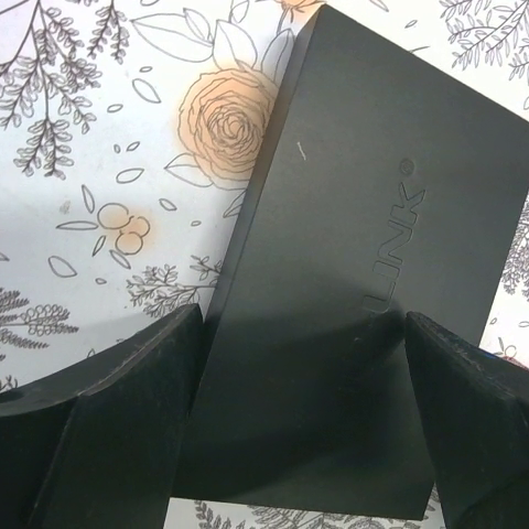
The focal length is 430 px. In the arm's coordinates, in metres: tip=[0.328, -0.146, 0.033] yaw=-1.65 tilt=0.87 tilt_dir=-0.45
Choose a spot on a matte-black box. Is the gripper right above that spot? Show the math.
Matte-black box: pixel (387, 192)
Going straight down, the gripper lands at: (304, 320)
Gap right in the image ≈ 0.026 m
Gap up in the image ≈ 0.044 m
Image right, in the arm's axes = (cos(yaw), sin(yaw)) = (cos(-1.65), sin(-1.65)) = (-0.079, -0.997)
Image up, in the arm's axes = (-sin(yaw), cos(yaw)) = (0.997, -0.079)
Move = gap right × image right + gap up × image up = 0.026 × (-0.079, -0.997) + 0.044 × (0.997, -0.079) = (0.042, -0.029) m
New position = tip + move = (0.328, -0.146) + (0.042, -0.029) = (0.370, -0.175) m
Distance to move = √(0.042² + (-0.029)²) = 0.051 m
Lined up (within 0.02 m)? 0.051 ≥ 0.02, so no
